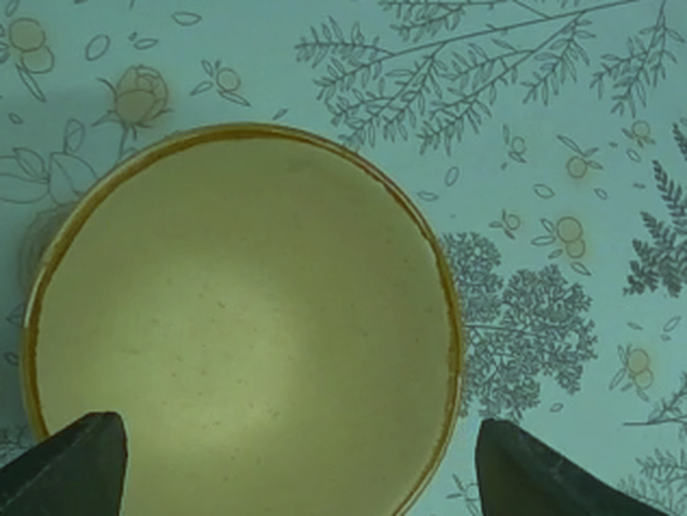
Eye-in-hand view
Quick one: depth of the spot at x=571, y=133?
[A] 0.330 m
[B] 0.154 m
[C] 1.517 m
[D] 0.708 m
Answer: A
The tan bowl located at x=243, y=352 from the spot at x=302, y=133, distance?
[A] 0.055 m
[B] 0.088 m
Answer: A
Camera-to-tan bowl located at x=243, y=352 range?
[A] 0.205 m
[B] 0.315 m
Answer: A
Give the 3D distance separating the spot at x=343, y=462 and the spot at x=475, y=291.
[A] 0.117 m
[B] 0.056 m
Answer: A
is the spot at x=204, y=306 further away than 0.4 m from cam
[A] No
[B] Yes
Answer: A
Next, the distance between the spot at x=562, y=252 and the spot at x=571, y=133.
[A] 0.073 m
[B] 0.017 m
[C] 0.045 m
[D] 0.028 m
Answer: C
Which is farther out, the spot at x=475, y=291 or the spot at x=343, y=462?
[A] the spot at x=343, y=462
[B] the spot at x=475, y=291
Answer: B
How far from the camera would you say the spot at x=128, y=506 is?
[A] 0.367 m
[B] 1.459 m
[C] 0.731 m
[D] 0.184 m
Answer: D
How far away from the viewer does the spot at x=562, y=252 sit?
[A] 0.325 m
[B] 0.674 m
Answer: A
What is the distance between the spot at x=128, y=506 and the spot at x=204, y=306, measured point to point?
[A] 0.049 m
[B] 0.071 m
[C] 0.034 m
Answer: A
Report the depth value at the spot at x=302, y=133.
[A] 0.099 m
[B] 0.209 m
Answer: B
